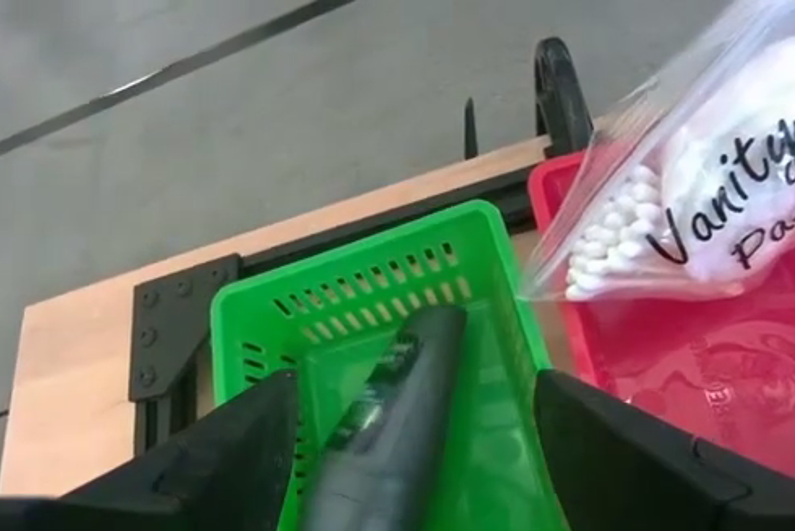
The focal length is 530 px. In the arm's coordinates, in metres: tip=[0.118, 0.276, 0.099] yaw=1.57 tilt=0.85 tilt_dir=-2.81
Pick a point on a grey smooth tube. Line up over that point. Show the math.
Grey smooth tube: at (383, 439)
Going straight down, the gripper lands at: (502, 459)
Gap right in the image: about -0.036 m
Gap up in the image: about 0.004 m
Image right, in the arm's axes = (cos(yaw), sin(yaw)) = (cos(1.57), sin(1.57)) = (0.001, 1.000)
Image up, in the arm's axes = (-sin(yaw), cos(yaw)) = (-1.000, 0.001)
Move = gap right * image right + gap up * image up = -0.036 * (0.001, 1.000) + 0.004 * (-1.000, 0.001) = (-0.004, -0.036) m
Target = tip + move = (0.118, 0.276) + (-0.004, -0.036) = (0.114, 0.240) m
Length of the move = sqrt((-0.004)^2 + (-0.036)^2) = 0.036 m
Lined up before moving (within 0.02 m)? 0.036 >= 0.02, so no
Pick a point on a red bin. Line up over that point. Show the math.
Red bin: at (764, 358)
Going straight down, the gripper lands at: (502, 459)
Gap right in the image: about 0.094 m
Gap up in the image: about 0.029 m
Image right, in the arm's axes = (cos(yaw), sin(yaw)) = (cos(1.57), sin(1.57)) = (0.001, 1.000)
Image up, in the arm's axes = (-sin(yaw), cos(yaw)) = (-1.000, 0.001)
Move = gap right * image right + gap up * image up = 0.094 * (0.001, 1.000) + 0.029 * (-1.000, 0.001) = (-0.029, 0.094) m
Target = tip + move = (0.118, 0.276) + (-0.029, 0.094) = (0.089, 0.370) m
Length of the move = sqrt((-0.029)^2 + 0.094^2) = 0.098 m
Lined up before moving (within 0.02 m)? 0.098 >= 0.02, so no
